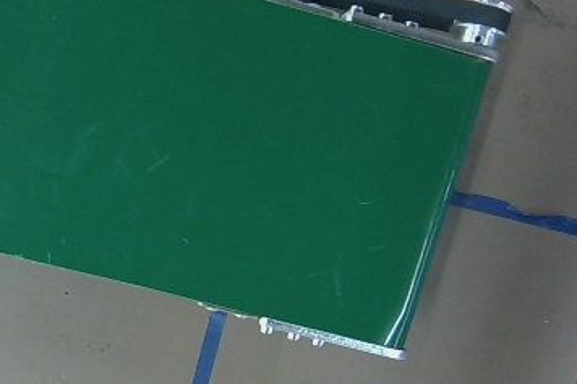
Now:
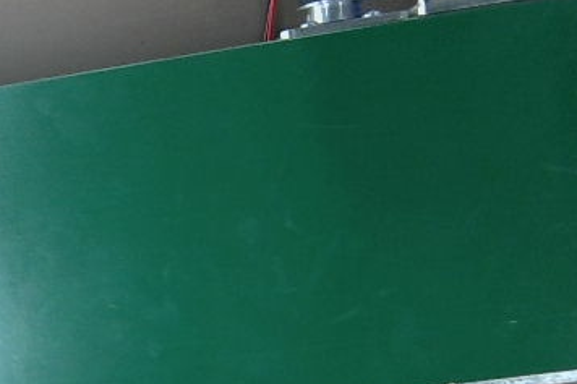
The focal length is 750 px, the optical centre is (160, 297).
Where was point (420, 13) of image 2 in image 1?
[347, 19]
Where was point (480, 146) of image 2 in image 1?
[352, 139]
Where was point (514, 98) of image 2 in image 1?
[389, 113]
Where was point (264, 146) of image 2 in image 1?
[195, 69]
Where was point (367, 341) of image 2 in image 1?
[213, 257]
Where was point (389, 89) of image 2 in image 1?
[304, 66]
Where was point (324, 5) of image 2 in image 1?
out of view
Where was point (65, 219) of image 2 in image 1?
[11, 58]
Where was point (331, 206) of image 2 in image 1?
[227, 138]
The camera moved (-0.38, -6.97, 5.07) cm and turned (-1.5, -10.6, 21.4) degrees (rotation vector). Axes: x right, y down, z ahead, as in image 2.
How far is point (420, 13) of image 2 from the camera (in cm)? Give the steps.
Same point in image 1: (347, 19)
Lens distortion: small
Without the rotation = (347, 19) rotated by (1.5, 10.6, -21.4) degrees = (373, -97)
Disparity in y = -97 - 13 = -110 px
Pixels from centre = -97 - 297 = -394 px
Depth = (focal length * move down - pixels from centre * move ahead) / disparity = (750 * (-6.97) - (-394) * 5.07) / (-110) = (-5227.5 - (-1997.58)) / (-110) = -3229.92 / (-110) = 29.4 cm
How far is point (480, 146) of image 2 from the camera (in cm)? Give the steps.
Same point in image 1: (352, 139)
Lens distortion: small
Without the rotation = (352, 139) rotated by (1.5, 10.6, -21.4) degrees = (426, 19)
Disparity in y = 19 - 146 = -127 px
Pixels from centre = 19 - 297 = -278 px
Depth = (focal length * move down - pixels from centre * move ahead) / disparity = (750 * (-6.97) - (-278) * 5.07) / (-127) = (-5227.5 - (-1409.46)) / (-127) = -3818.04 / (-127) = 30.1 cm
